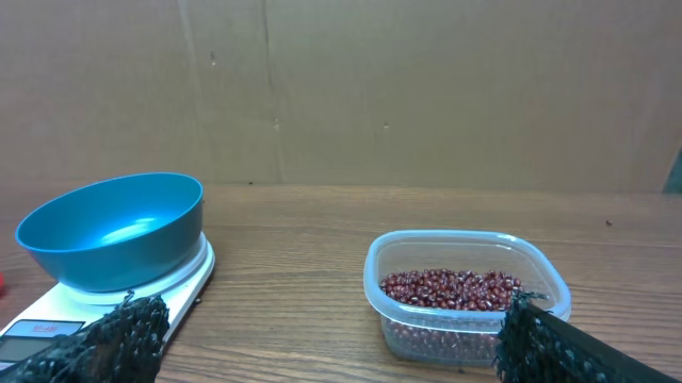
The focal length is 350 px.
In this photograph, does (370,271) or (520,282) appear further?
(520,282)

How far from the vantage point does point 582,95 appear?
521mm

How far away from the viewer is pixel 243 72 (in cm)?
57.6

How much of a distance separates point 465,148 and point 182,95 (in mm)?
497

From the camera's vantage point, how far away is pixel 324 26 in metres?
0.528

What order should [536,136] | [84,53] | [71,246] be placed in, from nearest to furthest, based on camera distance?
[71,246], [536,136], [84,53]

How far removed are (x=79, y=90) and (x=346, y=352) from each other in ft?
2.180

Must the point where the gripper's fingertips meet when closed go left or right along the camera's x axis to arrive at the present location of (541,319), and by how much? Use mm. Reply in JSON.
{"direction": "right", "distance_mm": 48}

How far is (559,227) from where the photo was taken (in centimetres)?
48.6

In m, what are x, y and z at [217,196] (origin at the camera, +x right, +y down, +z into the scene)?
(-0.212, 0.011, 0.611)

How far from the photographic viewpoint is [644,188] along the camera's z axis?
0.571 metres

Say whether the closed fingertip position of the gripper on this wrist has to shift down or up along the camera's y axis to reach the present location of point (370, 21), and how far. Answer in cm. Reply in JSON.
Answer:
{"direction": "up", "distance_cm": 28.8}

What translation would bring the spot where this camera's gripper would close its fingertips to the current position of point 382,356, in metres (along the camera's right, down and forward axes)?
(0.039, 0.112, 0.207)

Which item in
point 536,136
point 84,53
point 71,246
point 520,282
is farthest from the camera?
point 84,53

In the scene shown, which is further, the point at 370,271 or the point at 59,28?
the point at 59,28

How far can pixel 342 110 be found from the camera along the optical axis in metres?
0.581

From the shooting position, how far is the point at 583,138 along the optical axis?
54.9 centimetres

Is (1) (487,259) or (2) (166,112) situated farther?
(2) (166,112)

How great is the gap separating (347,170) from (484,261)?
0.328 metres

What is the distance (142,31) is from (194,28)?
0.305ft

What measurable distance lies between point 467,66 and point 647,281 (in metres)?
0.356

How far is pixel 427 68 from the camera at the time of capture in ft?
1.756

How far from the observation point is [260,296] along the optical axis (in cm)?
37.6

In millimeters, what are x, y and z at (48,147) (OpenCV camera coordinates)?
(-582, -86, 689)

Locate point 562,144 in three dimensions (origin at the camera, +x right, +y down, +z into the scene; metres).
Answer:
(0.363, -0.074, 0.556)

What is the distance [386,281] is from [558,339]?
10.68 inches

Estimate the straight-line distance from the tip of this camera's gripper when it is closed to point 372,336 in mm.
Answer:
251
